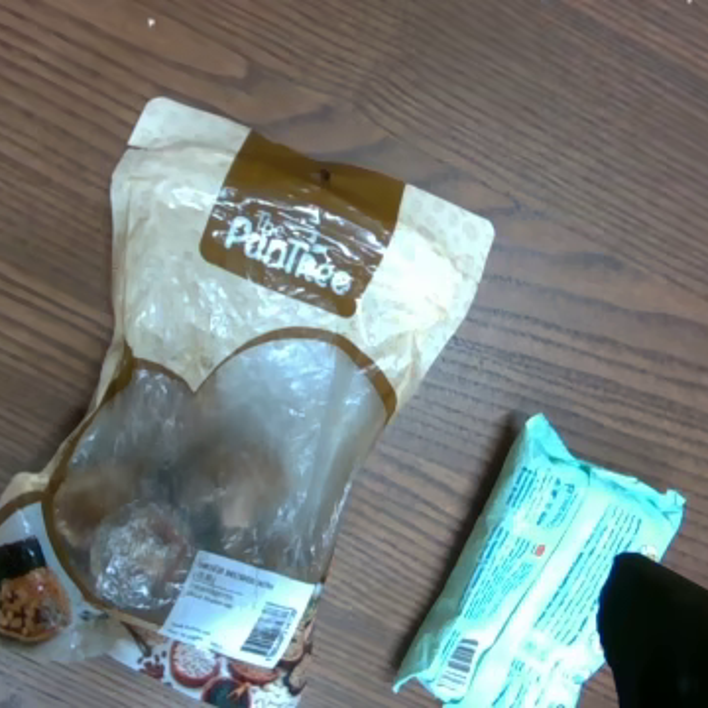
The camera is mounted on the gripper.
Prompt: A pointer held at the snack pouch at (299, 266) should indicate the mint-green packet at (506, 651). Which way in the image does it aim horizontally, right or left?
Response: right

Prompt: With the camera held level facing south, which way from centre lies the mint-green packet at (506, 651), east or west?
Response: west

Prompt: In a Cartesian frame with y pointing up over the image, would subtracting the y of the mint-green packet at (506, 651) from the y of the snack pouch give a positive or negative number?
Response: positive

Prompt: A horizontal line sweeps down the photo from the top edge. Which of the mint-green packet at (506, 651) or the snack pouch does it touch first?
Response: the snack pouch

